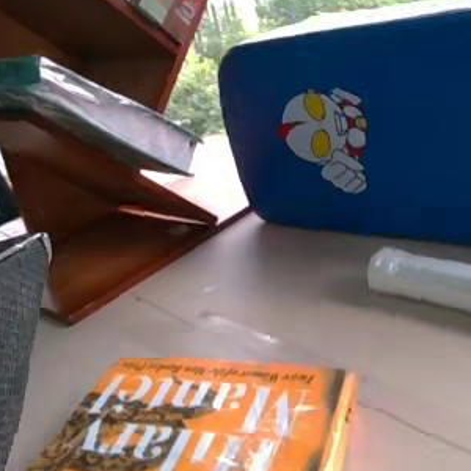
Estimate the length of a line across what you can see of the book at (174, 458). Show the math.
Actual size ≈ 15.3 cm
Endpoints: (38, 458), (343, 458)
Size in pixels = 343 - 38 = 305 px
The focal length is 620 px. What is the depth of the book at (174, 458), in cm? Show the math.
Distance from the camera = focal length × actual size / size in pixels = 620 × 15.3 / 305 = 31.1 cm
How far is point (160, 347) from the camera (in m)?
0.418
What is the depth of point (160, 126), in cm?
44.5
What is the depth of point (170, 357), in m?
0.370
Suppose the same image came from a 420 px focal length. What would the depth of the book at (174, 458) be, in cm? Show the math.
Distance from the camera = focal length × actual size / size in pixels = 420 × 15.3 / 305 = 21.1 cm
